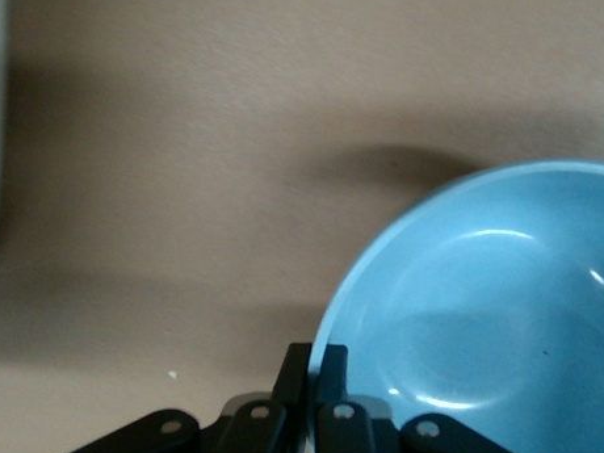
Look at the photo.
Can the camera see the blue bowl right now? Yes
